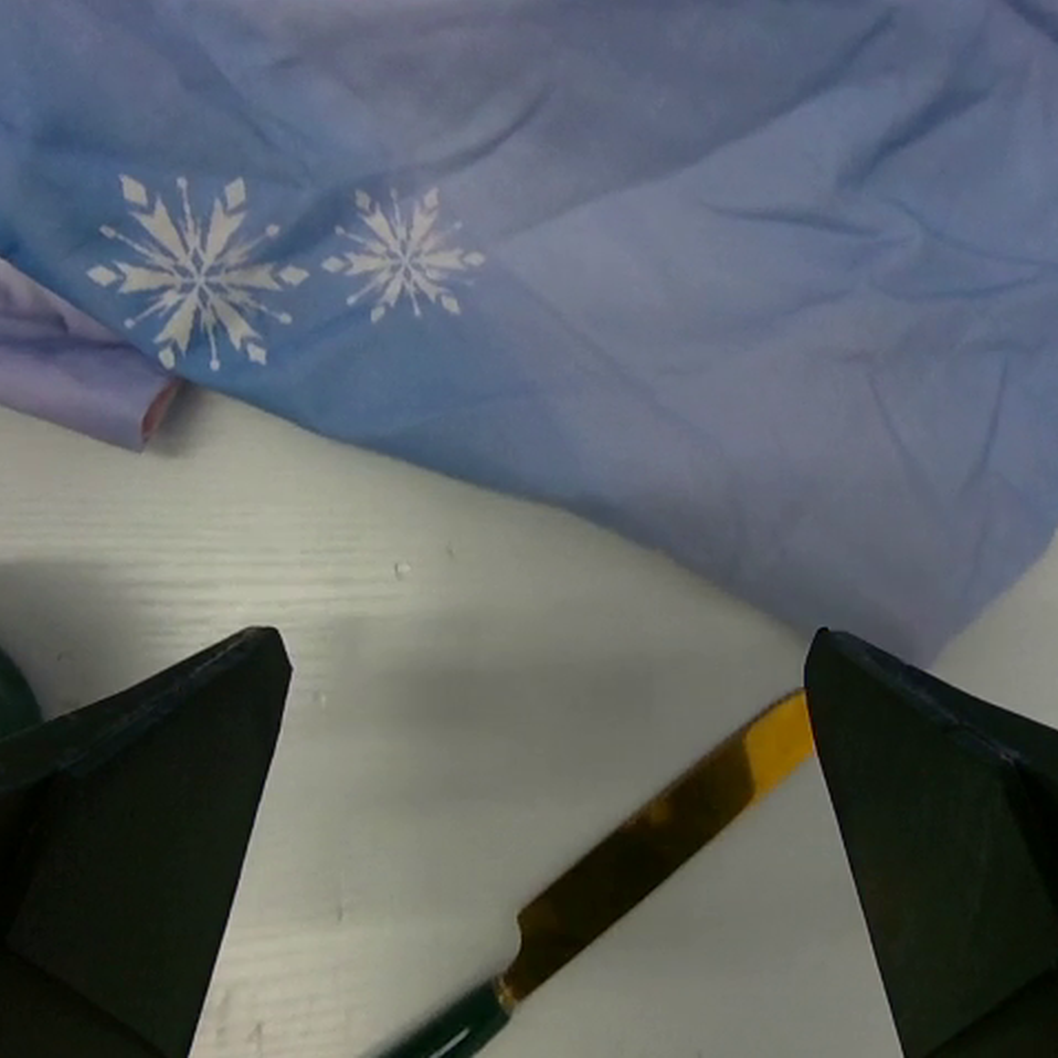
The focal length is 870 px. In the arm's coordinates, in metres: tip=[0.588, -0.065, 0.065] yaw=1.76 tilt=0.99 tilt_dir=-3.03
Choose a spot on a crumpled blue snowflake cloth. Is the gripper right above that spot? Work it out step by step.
Crumpled blue snowflake cloth: at (723, 283)
Spot straight below the gripper: (514, 644)
Offset right in the image ≈ 0.054 m
Offset up in the image ≈ 0.091 m
Image right, in the arm's axes = (cos(yaw), sin(yaw)) = (cos(1.76), sin(1.76)) = (-0.188, 0.982)
Image up, in the arm's axes = (-sin(yaw), cos(yaw)) = (-0.982, -0.188)
Move = offset right × image right + offset up × image up = 0.054 × (-0.188, 0.982) + 0.091 × (-0.982, -0.188) = (-0.100, 0.036) m
New position = tip + move = (0.588, -0.065) + (-0.100, 0.036) = (0.488, -0.029) m
Length of the move = √((-0.100)² + 0.036²) = 0.106 m
Lined up (within 0.02 m)? 0.106 ≥ 0.02, so no
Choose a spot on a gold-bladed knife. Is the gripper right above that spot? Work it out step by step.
Gold-bladed knife: at (659, 849)
Spot straight below the gripper: (514, 644)
Offset right in the image ≈ 0.035 m
Offset up in the image ≈ -0.047 m
Image right, in the arm's axes = (cos(yaw), sin(yaw)) = (cos(1.76), sin(1.76)) = (-0.188, 0.982)
Image up, in the arm's axes = (-sin(yaw), cos(yaw)) = (-0.982, -0.188)
Move = offset right × image right + offset up × image up = 0.035 × (-0.188, 0.982) + (-0.047) × (-0.982, -0.188) = (0.040, 0.043) m
New position = tip + move = (0.588, -0.065) + (0.040, 0.043) = (0.628, -0.022) m
Length of the move = √(0.040² + 0.043²) = 0.059 m
Lined up (within 0.02 m)? 0.059 ≥ 0.02, so no
